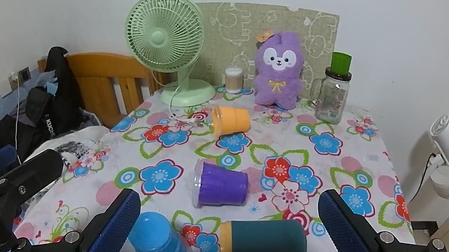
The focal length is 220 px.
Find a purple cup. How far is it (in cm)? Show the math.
Position in the image: (222, 183)
Opposite edges: (194, 182), (248, 189)
Size in pixels = sqrt((248 - 194)**2 + (189 - 182)**2) = 54 px
Real size ~ 8.1 cm
Depth = focal length * real size / size in pixels = 220 * 8.1 / 54 = 33.0 cm
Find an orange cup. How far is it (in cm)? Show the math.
Position in the image: (231, 120)
Opposite edges: (229, 106), (232, 134)
Size in pixels = sqrt((232 - 229)**2 + (134 - 106)**2) = 28 px
Real size ~ 6.1 cm
Depth = focal length * real size / size in pixels = 220 * 6.1 / 28 = 47.9 cm
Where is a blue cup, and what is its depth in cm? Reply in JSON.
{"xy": [160, 243], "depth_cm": 20.0}
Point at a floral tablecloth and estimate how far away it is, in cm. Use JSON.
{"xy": [328, 170], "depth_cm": 39.9}
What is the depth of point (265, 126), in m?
0.529
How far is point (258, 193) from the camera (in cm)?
35.9
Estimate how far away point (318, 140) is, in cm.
48.1
